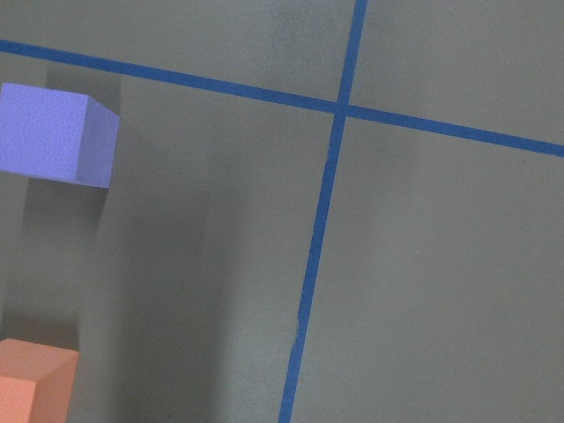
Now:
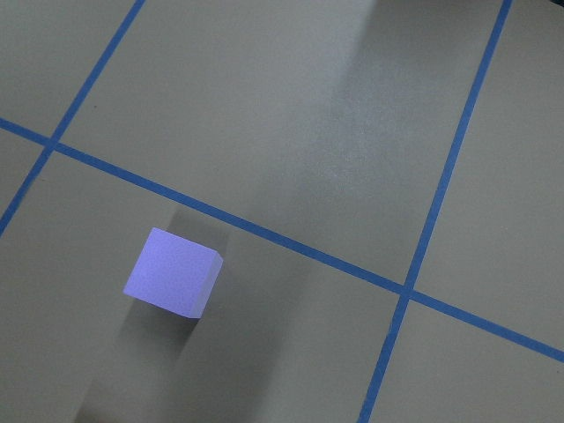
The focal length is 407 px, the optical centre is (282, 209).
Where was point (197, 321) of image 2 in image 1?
[107, 191]
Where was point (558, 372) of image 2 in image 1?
[523, 162]
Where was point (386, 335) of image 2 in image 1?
[324, 161]
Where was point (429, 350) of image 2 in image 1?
[376, 167]
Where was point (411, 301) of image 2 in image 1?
[348, 119]
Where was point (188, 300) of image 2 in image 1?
[68, 160]
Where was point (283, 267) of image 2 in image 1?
[192, 110]
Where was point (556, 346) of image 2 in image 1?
[519, 134]
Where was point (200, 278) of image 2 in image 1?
[76, 131]
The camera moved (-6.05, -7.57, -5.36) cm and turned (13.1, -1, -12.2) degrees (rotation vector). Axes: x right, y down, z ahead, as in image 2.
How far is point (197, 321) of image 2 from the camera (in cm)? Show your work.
Match in image 1: (107, 191)
Lens distortion: small
Without the rotation = (107, 191) rotated by (-13.1, 1, 12.2) degrees = (112, 248)
Shift in x = 112 - 197 = -85 px
Pixels from centre = 112 - 282 = -170 px
Depth = (focal length × move right - pixels from centre × move ahead) / shift = (407 × (-6.05) - (-170) × (-5.36)) / (-85) = (-2462.35 - 911.2) / (-85) = -3373.55 / (-85) = 39.7 cm
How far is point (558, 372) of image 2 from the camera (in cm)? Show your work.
Match in image 1: (523, 162)
Lens distortion: small
Without the rotation = (523, 162) rotated by (-13.1, 1, 12.2) degrees = (531, 309)
Shift in y = 309 - 372 = -63 px
Pixels from centre = 309 - 209 = 100 px
Depth = (focal length × move down - pixels from centre × move ahead) / shift = (407 × (-7.57) - 100 × (-5.36)) / (-63) = (-3080.99 - (-536)) / (-63) = -2544.99 / (-63) = 40.4 cm
